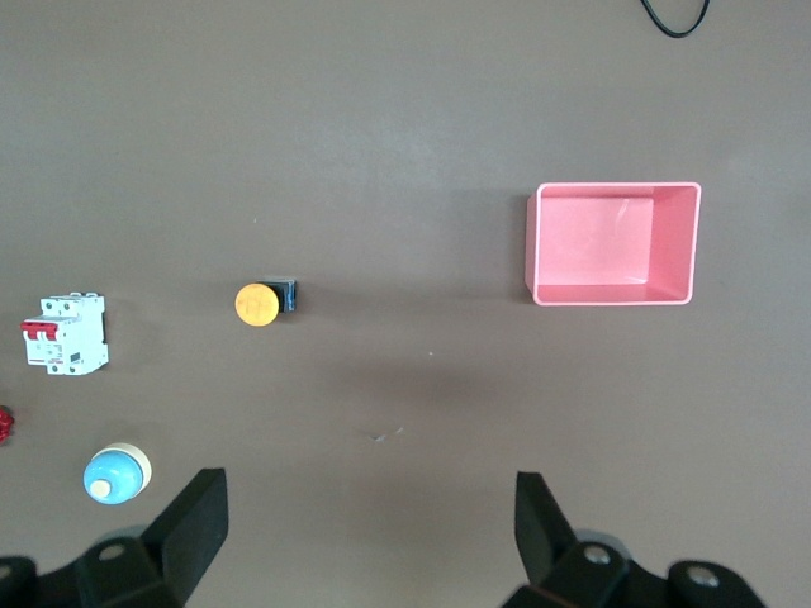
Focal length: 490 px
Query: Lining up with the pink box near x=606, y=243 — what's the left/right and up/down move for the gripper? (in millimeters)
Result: Go 217 millimeters to the right and 84 millimeters up.
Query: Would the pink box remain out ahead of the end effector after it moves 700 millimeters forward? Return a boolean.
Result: false
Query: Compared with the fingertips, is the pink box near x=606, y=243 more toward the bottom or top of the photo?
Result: The pink box near x=606, y=243 is closer to the top edge than the fingertips.
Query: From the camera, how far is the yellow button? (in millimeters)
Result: Depth: 442 millimeters.
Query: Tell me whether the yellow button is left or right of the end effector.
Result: Left, that's it.
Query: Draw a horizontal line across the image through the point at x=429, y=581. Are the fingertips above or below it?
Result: In the image, the fingertips are above the point at x=429, y=581.
